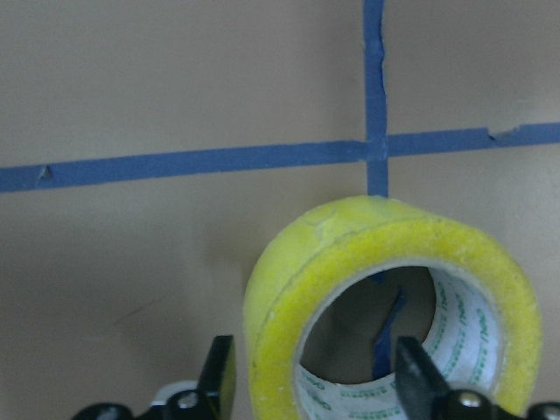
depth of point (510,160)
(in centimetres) Roughly 19 centimetres
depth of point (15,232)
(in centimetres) Roughly 17 centimetres
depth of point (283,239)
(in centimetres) Roughly 17 centimetres
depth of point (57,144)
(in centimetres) Roughly 16 centimetres
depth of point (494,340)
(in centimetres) Roughly 16 centimetres
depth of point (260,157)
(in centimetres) Roughly 17 centimetres
